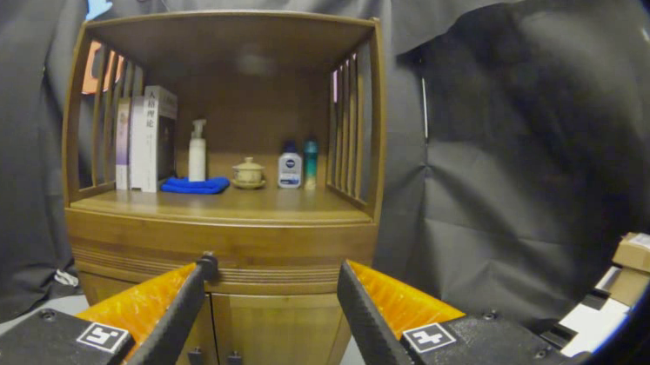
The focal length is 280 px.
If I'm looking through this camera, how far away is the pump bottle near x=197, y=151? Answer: 65.0 centimeters
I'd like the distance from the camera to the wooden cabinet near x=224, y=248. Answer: 39.7 centimeters
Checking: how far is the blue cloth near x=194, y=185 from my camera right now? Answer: 57.1 centimeters
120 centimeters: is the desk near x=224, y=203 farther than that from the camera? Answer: No
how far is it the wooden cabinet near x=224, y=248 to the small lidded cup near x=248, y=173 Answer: 29.9 centimeters
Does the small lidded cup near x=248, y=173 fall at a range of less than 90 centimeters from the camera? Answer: Yes
